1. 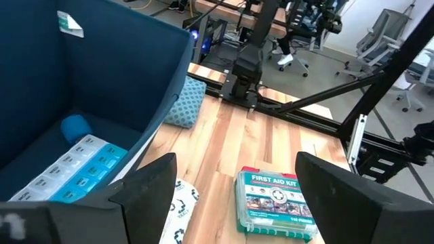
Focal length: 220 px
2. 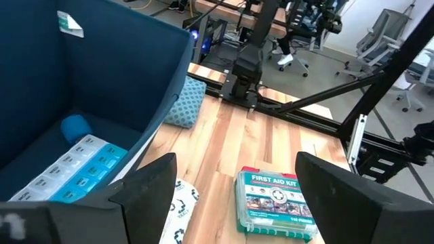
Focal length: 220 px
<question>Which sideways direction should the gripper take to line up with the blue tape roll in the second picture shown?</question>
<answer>left</answer>
